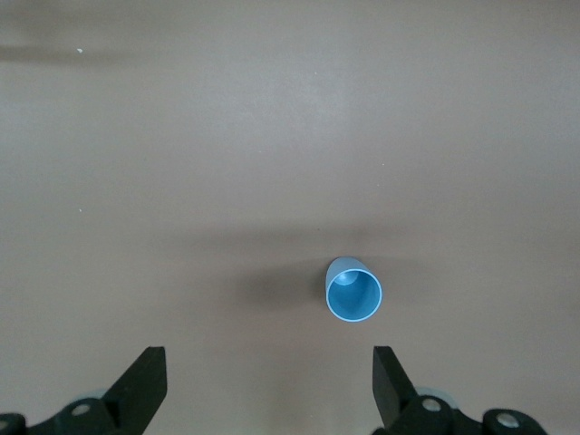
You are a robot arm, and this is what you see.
The surface at (193,343) sits 617 mm from the camera.
The surface at (128,261) has a depth from the camera of 590 mm.
The distance from the surface at (163,290) to the surface at (22,126) is 342 mm.
The surface at (22,126) has a depth from the camera of 549 mm.
The depth of the surface at (163,290) is 599 mm.
